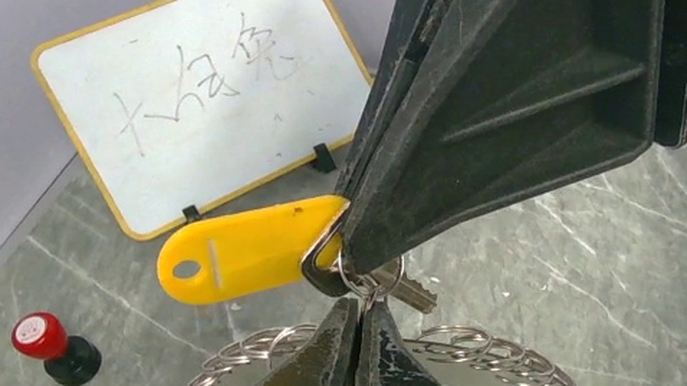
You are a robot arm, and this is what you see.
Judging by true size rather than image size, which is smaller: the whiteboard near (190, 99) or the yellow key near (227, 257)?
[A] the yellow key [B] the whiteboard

A

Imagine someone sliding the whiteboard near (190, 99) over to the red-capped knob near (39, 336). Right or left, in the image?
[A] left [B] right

A

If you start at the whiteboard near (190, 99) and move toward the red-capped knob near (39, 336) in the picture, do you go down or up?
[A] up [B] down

B

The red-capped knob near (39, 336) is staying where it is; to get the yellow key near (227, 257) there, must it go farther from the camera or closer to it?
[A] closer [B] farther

B

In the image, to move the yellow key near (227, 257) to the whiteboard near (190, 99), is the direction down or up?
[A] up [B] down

A

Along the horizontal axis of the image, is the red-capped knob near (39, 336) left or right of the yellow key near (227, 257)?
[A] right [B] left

B

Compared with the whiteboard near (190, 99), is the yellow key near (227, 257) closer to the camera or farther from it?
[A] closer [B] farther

A

